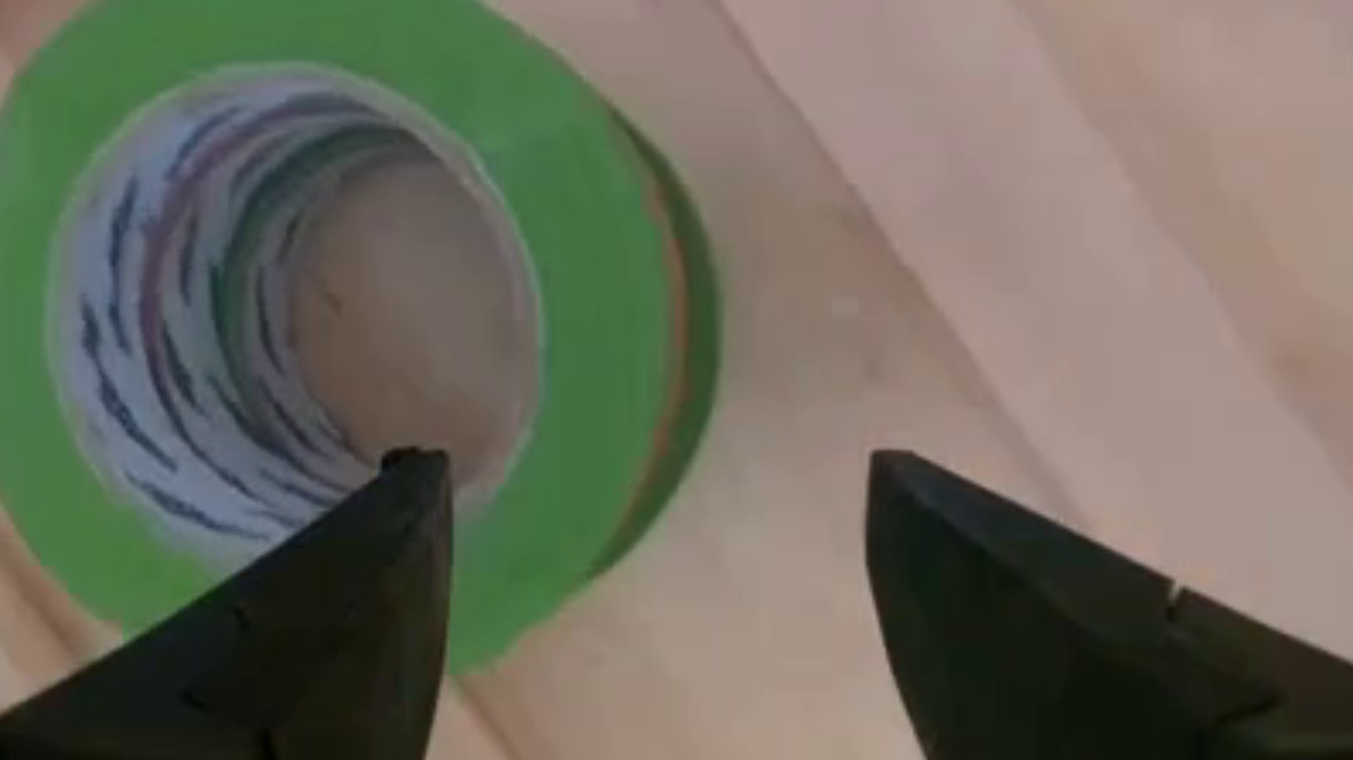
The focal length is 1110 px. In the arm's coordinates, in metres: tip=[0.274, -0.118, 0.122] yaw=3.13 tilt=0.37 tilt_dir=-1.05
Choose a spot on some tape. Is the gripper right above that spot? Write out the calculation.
Tape: pixel (281, 66)
Going straight down, the gripper lands at: (734, 389)
Offset right in the picture ≈ -0.063 m
Offset up in the picture ≈ 0.055 m
Picture right, in the arm's axes = (cos(yaw), sin(yaw)) = (cos(3.13), sin(3.13)) = (-1.000, 0.012)
Picture up, in the arm's axes = (-sin(yaw), cos(yaw)) = (-0.012, -1.000)
Move = offset right × picture right + offset up × picture up = -0.063 × (-1.000, 0.012) + 0.055 × (-0.012, -1.000) = (0.062, -0.056) m
New position = tip + move = (0.274, -0.118) + (0.062, -0.056) = (0.336, -0.174) m
Length of the move = √(0.062² + (-0.056)²) = 0.084 m
Lined up (within 0.02 m)? 0.084 ≥ 0.02, so no
